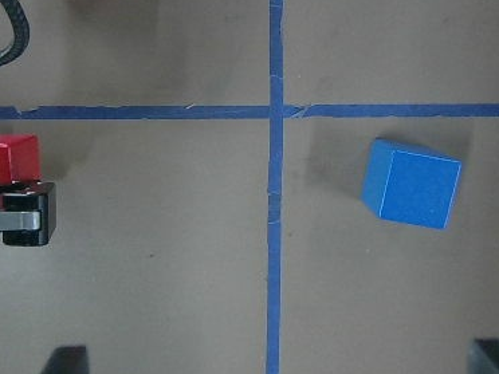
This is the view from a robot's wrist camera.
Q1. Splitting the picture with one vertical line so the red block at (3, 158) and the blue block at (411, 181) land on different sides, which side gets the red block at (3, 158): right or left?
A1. left

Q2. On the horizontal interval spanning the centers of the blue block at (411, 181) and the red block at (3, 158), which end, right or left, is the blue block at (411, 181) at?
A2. right

